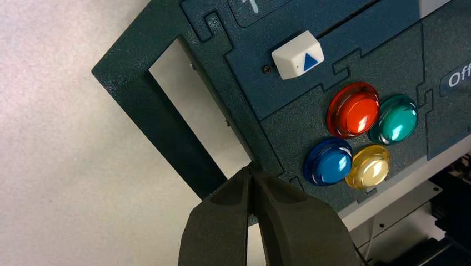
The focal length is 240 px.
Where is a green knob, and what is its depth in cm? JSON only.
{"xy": [395, 127], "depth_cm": 13.5}
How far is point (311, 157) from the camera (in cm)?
13.5
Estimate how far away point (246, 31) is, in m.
0.102
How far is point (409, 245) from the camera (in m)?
0.535
